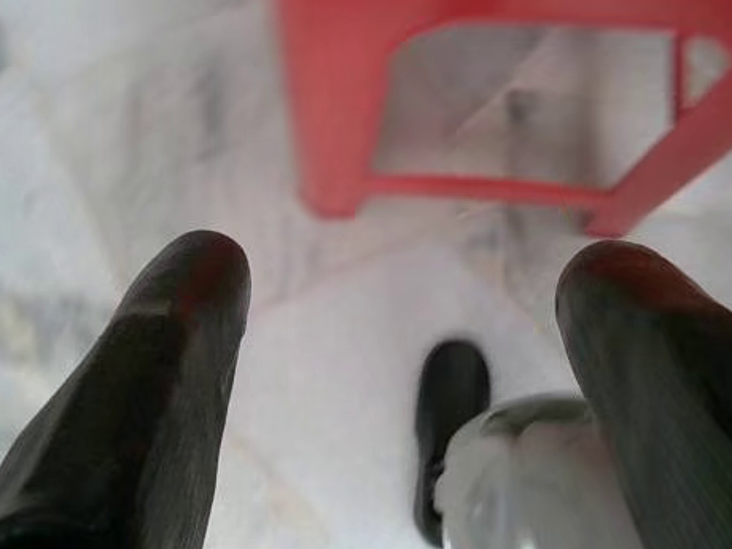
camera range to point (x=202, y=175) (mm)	663
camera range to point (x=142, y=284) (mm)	85
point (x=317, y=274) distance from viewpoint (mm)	650
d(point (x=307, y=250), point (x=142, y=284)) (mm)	569
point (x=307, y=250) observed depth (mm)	652
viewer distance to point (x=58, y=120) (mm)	677
